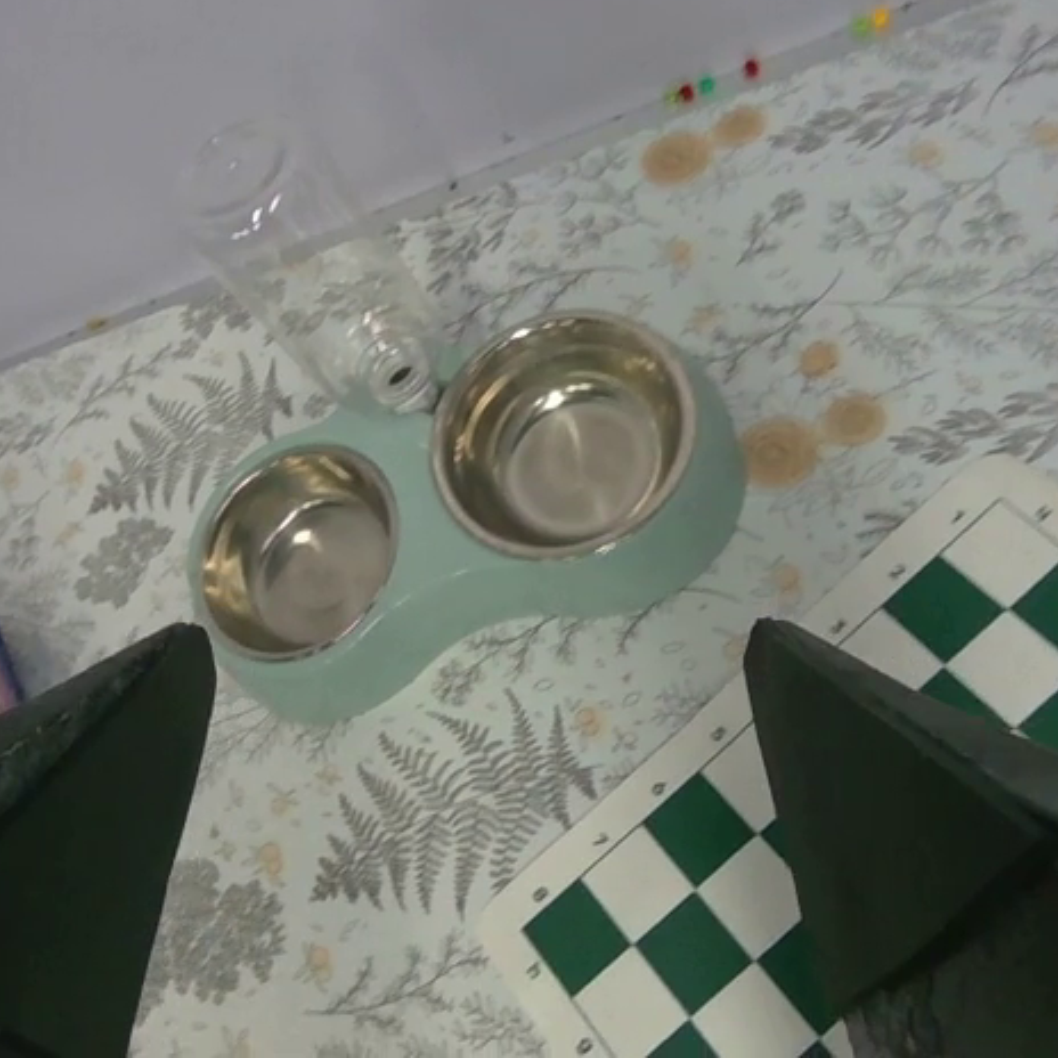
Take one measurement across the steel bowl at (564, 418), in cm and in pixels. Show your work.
Physical size ≈ 12.6 cm
Opposite edges: (563, 315), (563, 557)
Size in pixels = 557 − 315 = 242 px
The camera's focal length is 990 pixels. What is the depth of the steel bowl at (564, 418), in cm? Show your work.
Depth = focal length × physical size / size in pixels = 990 × 12.6 / 242 = 51.5 cm
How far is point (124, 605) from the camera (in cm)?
60.9
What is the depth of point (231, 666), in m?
0.508
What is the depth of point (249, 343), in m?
0.650
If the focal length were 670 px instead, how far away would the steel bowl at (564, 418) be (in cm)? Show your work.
Depth = focal length × physical size / size in pixels = 670 × 12.6 / 242 = 34.9 cm
